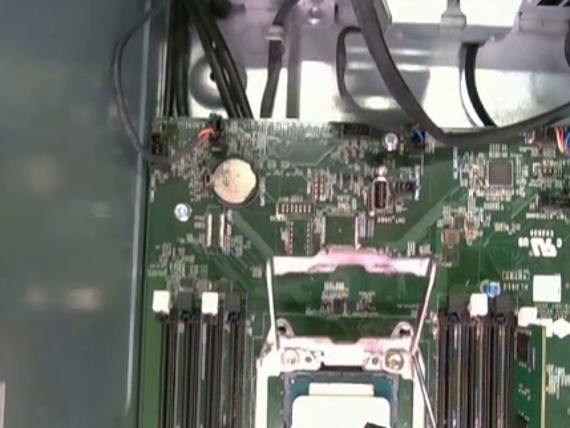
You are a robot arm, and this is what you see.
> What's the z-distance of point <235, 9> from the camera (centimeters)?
~27.5 centimeters.
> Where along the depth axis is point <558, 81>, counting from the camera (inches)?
~10.2 inches.
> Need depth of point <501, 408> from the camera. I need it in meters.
~0.226 meters.
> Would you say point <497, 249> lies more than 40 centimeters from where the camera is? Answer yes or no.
No.
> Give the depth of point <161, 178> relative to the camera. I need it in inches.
~9.8 inches.
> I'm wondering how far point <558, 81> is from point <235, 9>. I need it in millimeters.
~167 millimeters.
